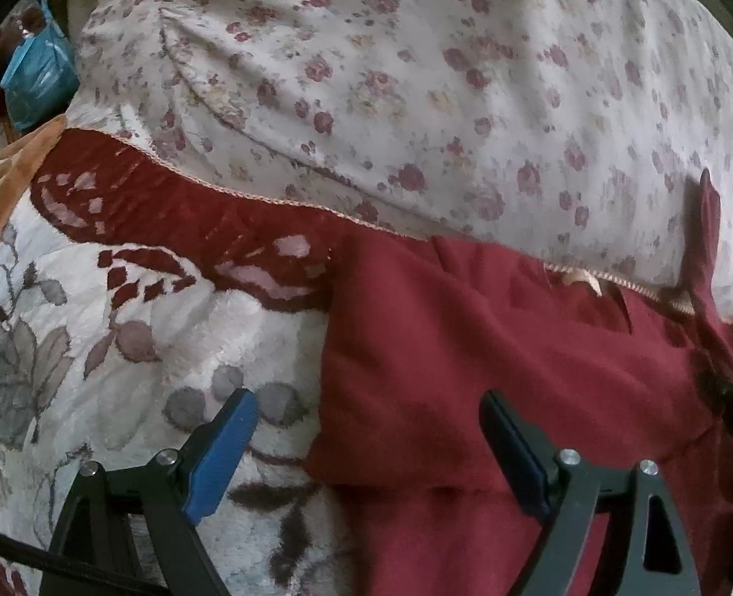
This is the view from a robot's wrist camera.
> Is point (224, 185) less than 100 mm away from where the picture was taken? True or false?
False.
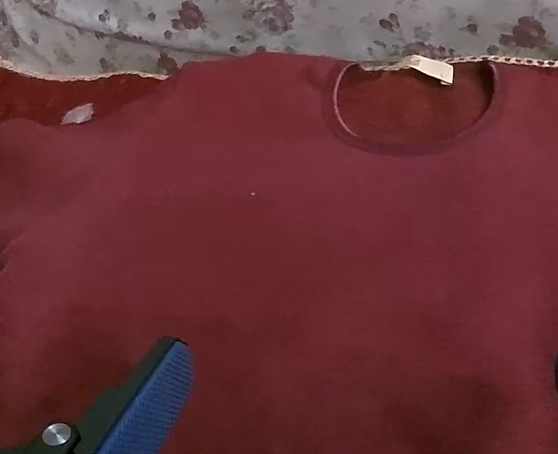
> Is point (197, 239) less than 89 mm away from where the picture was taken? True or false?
False.
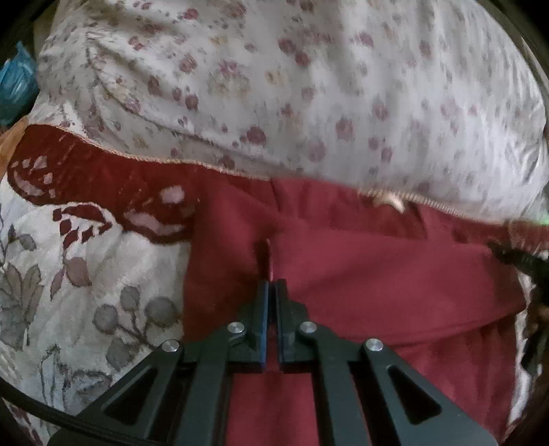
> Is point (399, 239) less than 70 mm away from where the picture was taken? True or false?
False.
